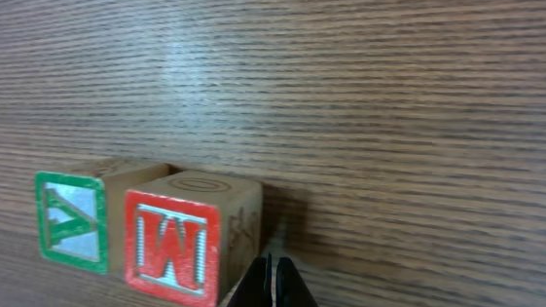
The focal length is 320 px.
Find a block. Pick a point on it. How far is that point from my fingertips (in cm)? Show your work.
Where the fingertips would meet: at (272, 272), depth ≈ 9.5 cm
Block: at (193, 211), depth ≈ 8.0 cm
Ahead = object depth - fingertip depth = 8.0 - 9.5 = -1.5 cm
Right of the fingertips ≈ -2.0 cm
Down from the fingertips ≈ -2.1 cm
Total distance = √(ahead² + right² + down²) = √((-1.5)² + (-2.0)² + (-2.1)²) = 3.3 cm
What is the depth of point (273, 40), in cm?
9.8
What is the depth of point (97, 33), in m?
0.120
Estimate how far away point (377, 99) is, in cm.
9.1
